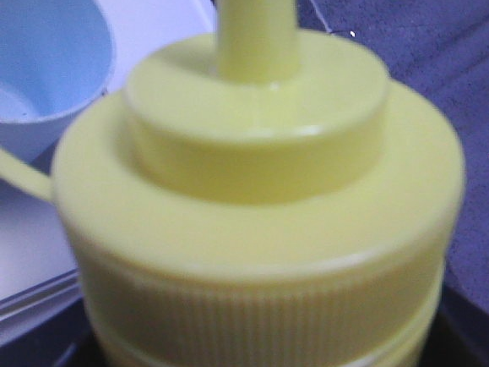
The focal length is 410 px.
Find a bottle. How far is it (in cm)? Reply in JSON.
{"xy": [258, 201], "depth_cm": 5.8}
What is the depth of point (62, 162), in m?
0.063
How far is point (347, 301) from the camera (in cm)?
5.4
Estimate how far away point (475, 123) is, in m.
0.426
